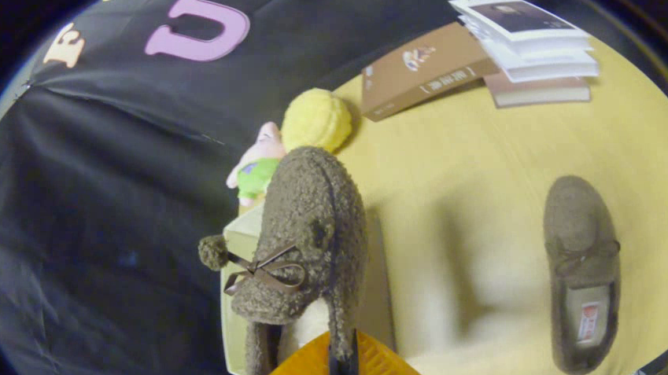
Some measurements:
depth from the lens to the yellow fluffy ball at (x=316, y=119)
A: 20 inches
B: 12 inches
A: 20 inches
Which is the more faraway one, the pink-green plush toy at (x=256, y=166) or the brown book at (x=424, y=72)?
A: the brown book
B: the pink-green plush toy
B: the pink-green plush toy
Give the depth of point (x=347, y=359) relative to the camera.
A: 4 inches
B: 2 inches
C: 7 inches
A: 4 inches
